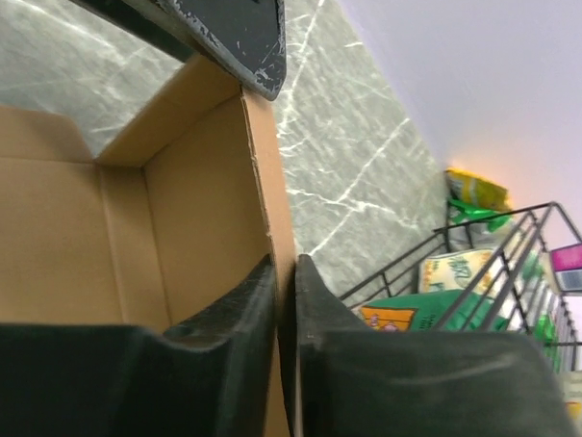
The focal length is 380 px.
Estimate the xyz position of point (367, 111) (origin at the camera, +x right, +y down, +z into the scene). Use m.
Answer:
(0.109, -0.152, 0.533)

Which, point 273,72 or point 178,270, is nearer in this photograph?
point 273,72

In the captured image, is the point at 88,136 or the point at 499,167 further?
the point at 499,167

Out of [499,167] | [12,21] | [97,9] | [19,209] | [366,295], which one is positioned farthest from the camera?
[499,167]

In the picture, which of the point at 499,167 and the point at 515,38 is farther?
the point at 499,167

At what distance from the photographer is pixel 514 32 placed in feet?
1.68

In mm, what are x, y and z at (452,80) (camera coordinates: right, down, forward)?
(257, -219, 591)

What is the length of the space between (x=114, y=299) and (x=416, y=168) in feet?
1.67

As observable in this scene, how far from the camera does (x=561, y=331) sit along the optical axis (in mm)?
501

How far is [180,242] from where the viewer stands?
0.714 feet

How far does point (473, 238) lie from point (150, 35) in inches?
20.85

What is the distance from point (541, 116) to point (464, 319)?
0.47 meters

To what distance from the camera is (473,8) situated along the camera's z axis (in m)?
0.51

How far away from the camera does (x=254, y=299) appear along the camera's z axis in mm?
99

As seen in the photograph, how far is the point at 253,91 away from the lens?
0.464 feet

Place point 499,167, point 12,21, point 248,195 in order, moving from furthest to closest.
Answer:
point 499,167 → point 12,21 → point 248,195

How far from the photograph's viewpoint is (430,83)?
1.990 ft

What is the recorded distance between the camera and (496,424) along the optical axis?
0.03 metres

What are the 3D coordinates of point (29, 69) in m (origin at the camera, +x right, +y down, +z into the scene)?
(-0.153, -0.087, 0.222)

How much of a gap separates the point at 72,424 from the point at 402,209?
1.743 ft

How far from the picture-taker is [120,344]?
4.0 centimetres

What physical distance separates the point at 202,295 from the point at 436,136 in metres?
0.59

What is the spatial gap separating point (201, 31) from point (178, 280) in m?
0.15
